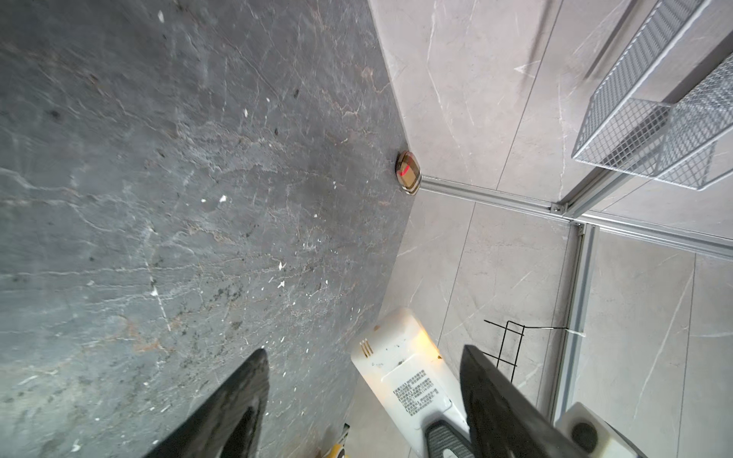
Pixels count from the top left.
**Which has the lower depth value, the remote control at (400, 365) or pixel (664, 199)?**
the remote control at (400, 365)

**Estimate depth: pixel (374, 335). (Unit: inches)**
7.0 inches

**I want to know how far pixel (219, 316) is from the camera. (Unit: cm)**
23.8 centimeters

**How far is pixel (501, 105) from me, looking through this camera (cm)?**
46.3 centimeters

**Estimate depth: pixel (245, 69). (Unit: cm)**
20.5 centimeters

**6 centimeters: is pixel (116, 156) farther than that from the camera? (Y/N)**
Y

